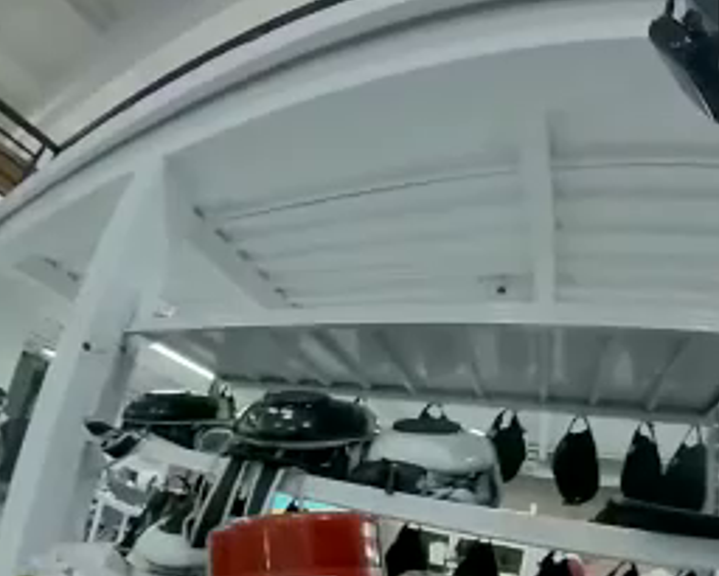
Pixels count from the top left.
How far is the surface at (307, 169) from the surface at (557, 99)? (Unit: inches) 46.3
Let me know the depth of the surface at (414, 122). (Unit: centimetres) 151.8
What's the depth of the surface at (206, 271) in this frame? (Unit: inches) 114.0
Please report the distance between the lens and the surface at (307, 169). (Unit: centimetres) 209.9
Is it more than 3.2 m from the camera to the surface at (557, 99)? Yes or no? no
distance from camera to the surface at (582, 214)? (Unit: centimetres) 197.9
